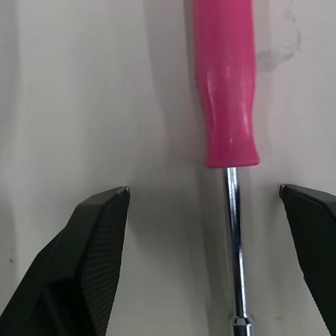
Q: What's the distance from my viewpoint to the pink screwdriver @ <225, 84> (cm)? Number only.
A: 8.5
Q: distance camera the spot at pixel <84, 189>
(Unit: cm) Number only.
A: 10.2
Q: Please compare the spot at pixel <315, 195> and the spot at pixel <69, 16> and say which is nearer to the camera.
A: spot at pixel <315, 195>
Q: please estimate depth for the spot at pixel <174, 56>
(Unit: cm) Number only.
A: 9.9
Q: What depth does the camera see the spot at pixel <1, 257> at (cm)? Number only.
A: 10.4
Q: The spot at pixel <275, 157> is how far from the camera (cm)? Number only.
A: 9.7
Q: Length of the straight line joining the pink screwdriver @ <225, 84> and the spot at pixel <69, 16> (cm)? Number only.
A: 6.4
Q: From where this photo was taken, how far away is the spot at pixel <35, 217> (cm)? Number only.
A: 10.3
